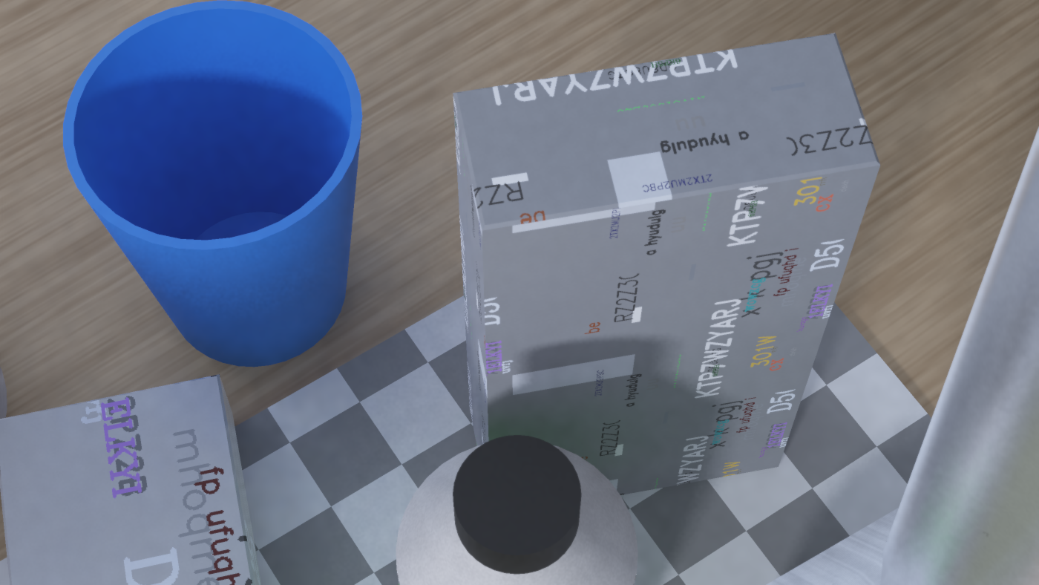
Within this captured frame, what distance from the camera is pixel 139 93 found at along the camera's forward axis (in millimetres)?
529

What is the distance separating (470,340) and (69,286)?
6.40 inches

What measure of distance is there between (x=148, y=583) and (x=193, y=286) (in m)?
0.085

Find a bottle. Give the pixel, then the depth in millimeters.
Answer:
[516,521], 411 millimeters

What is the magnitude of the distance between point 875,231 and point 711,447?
11.4 centimetres

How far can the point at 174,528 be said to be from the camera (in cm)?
51.2

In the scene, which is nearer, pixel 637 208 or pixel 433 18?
pixel 637 208

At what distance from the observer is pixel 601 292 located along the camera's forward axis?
16.82 inches

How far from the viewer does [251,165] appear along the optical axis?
1.888 feet

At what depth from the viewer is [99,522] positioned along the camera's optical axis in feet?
1.681

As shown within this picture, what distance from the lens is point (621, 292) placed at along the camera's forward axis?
0.429m

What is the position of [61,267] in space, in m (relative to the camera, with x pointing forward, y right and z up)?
(0.589, -0.152, 0.008)

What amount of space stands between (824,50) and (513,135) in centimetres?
7.6

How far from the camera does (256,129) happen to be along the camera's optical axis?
561 mm

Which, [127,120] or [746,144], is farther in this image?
[127,120]

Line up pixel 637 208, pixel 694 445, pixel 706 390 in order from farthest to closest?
pixel 694 445 → pixel 706 390 → pixel 637 208

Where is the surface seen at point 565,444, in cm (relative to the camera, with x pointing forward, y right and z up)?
(50.4, 1.3, -4.3)

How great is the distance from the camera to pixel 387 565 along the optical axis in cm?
53.8
